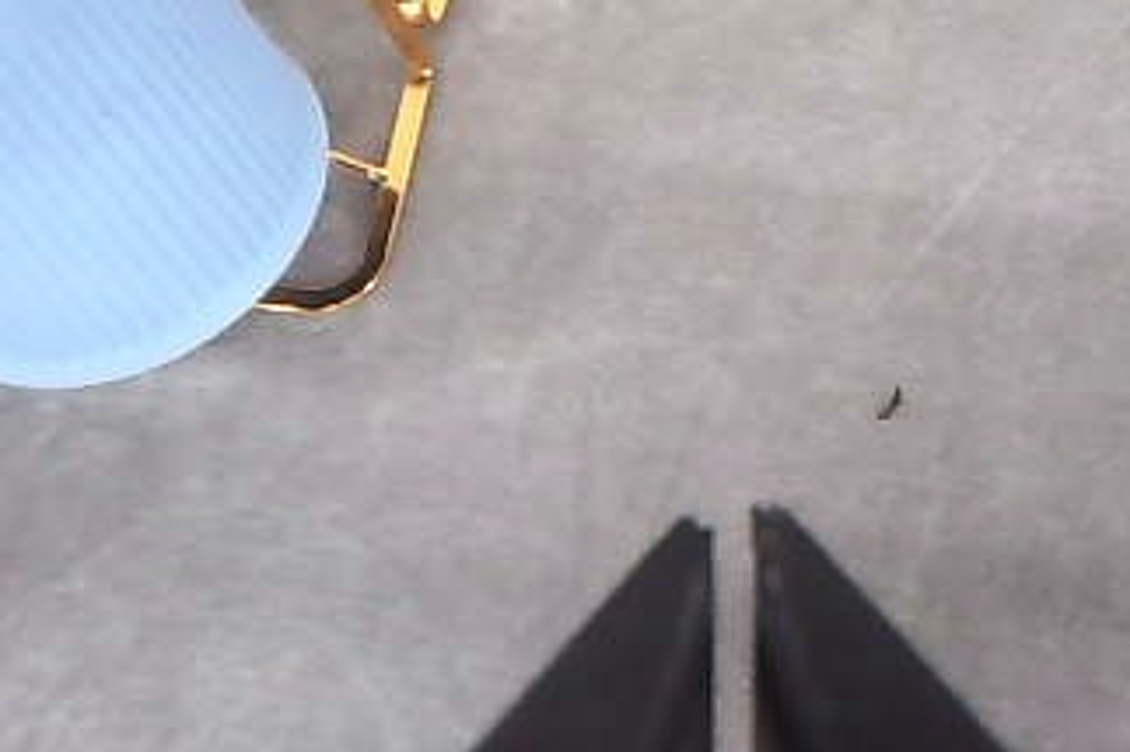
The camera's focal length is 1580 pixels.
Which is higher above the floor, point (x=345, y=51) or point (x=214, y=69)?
Point (x=214, y=69).

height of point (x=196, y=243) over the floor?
2.4 inches.

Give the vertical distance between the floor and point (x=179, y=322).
1.9 inches.

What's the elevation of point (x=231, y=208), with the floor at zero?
2.3 inches.

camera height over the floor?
11.5 inches.

